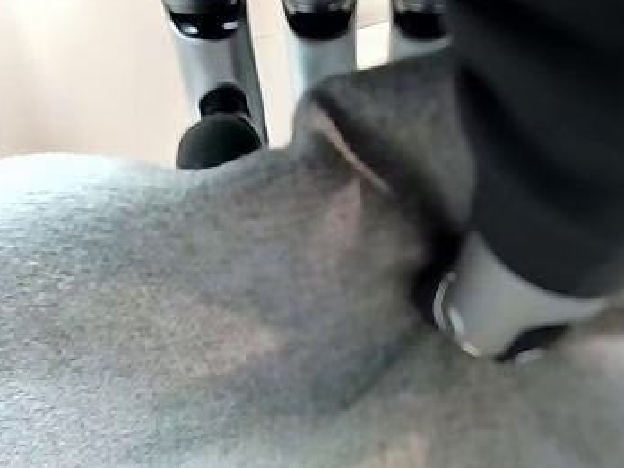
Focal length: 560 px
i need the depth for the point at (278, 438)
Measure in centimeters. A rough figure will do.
Close to 11 centimeters.

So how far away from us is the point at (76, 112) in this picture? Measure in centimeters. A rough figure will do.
Close to 46 centimeters.

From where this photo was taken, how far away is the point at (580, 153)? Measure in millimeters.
Around 58 millimeters.

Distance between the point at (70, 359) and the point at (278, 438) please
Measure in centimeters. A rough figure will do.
Roughly 4 centimeters.

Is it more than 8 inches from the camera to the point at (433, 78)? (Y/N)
N.

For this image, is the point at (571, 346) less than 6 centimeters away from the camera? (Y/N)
N.

